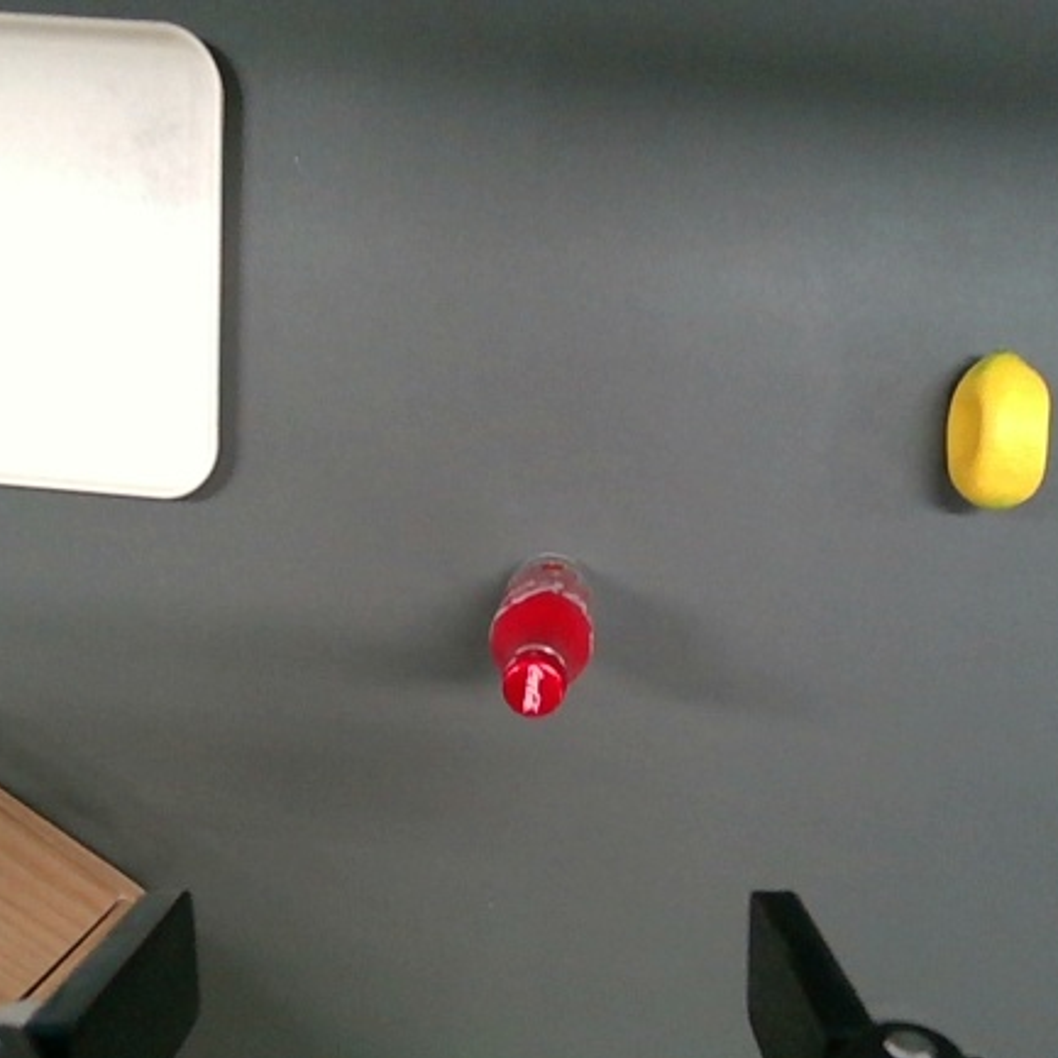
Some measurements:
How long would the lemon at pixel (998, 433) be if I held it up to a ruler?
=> It's about 0.087 m long.
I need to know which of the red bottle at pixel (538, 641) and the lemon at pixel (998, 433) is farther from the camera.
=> The lemon sits farther back.
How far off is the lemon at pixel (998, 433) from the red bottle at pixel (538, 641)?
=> Around 0.281 m.
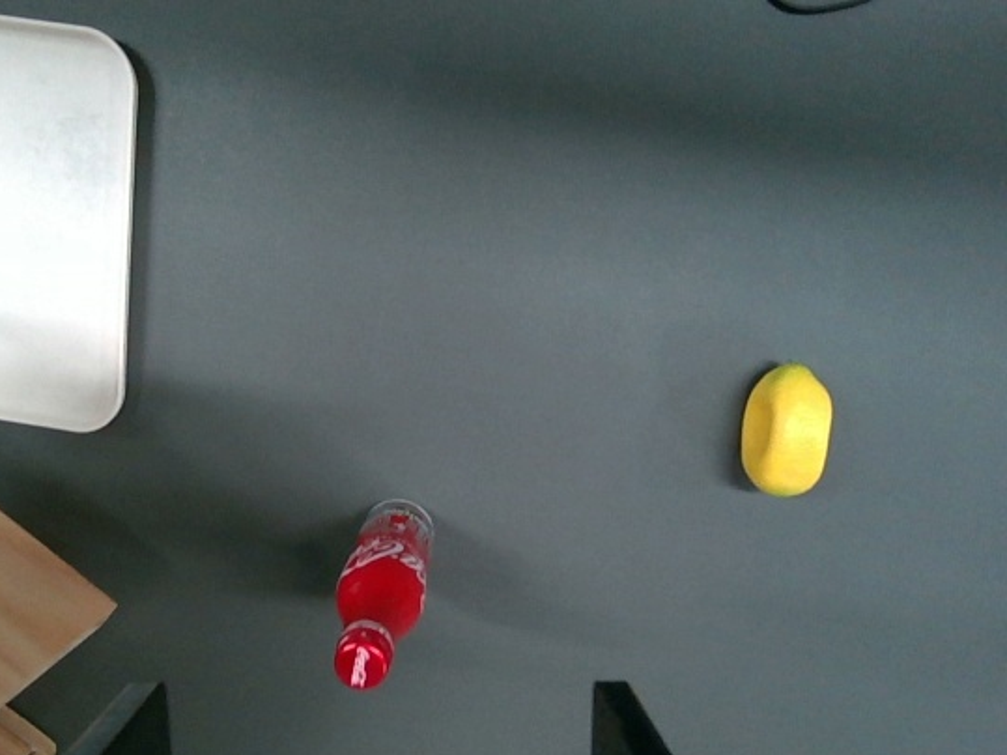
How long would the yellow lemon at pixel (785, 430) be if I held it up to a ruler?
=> It's about 0.087 m long.
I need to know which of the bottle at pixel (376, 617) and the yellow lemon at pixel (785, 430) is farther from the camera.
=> The yellow lemon sits farther back.
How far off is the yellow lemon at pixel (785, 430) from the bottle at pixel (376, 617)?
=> Around 0.280 m.
